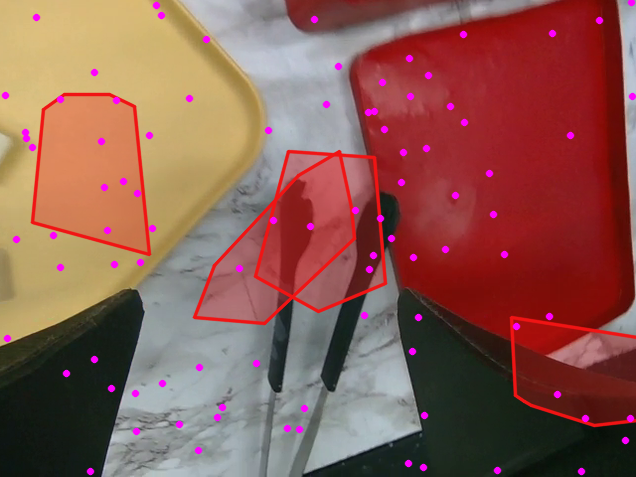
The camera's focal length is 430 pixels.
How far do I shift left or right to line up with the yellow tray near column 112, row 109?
3.3 inches left
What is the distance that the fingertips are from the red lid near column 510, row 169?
9.1 inches
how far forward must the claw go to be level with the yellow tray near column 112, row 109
4.5 inches
